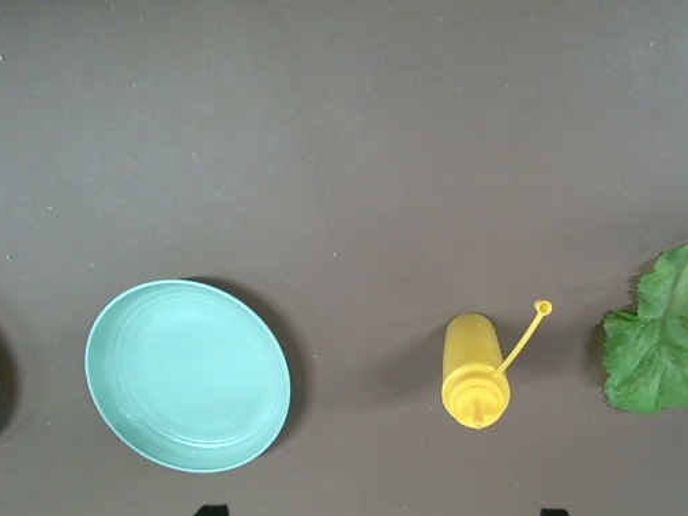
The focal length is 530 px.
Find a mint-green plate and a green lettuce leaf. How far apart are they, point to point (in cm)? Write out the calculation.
Mint-green plate: pixel (185, 371), depth ~ 51.9 cm
Green lettuce leaf: pixel (661, 361), depth ~ 48.9 cm
Offset in the image plane ~ 45.7 cm
Depth offset = 51.9 - 48.9 = 3.0 cm
Straight-line distance = sqrt(offset in the image plane**2 + depth offset**2) = sqrt(45.7**2 + 3.0**2) = 45.8 cm
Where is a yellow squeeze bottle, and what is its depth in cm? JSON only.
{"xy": [477, 394], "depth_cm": 35.6}
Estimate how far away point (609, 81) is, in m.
0.431
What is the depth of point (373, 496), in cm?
55.9
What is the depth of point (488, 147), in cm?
45.0
